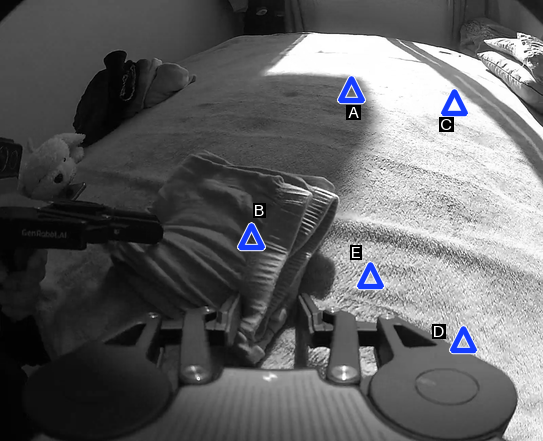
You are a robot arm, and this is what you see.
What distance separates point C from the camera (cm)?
34.1
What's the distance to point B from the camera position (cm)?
15.7
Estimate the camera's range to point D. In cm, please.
11.6
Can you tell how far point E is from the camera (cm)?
16.3
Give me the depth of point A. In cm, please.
40.7
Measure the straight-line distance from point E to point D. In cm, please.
8.1
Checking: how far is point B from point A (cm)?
41.4
